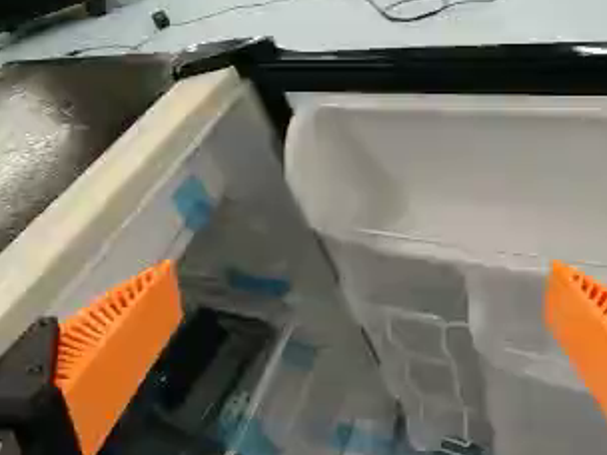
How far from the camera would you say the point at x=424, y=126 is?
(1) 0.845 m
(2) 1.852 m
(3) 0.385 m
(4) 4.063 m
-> 3
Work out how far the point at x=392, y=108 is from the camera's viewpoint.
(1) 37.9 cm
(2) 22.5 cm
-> 1
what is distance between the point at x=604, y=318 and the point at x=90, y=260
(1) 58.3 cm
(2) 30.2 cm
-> 2
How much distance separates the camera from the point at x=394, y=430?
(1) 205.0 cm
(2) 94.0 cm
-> 2
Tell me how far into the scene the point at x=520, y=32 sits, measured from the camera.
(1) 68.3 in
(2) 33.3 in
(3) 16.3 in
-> 1
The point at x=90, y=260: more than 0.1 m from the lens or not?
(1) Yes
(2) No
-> 1
